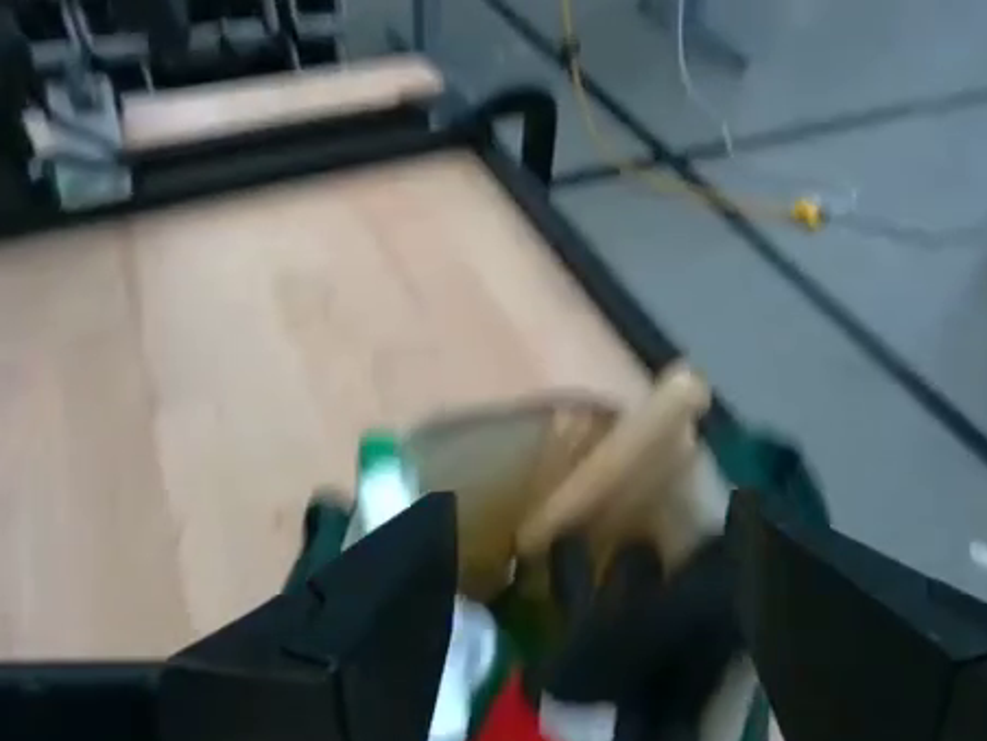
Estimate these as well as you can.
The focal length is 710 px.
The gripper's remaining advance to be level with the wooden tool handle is 13cm.
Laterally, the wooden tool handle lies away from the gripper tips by 3cm to the right.
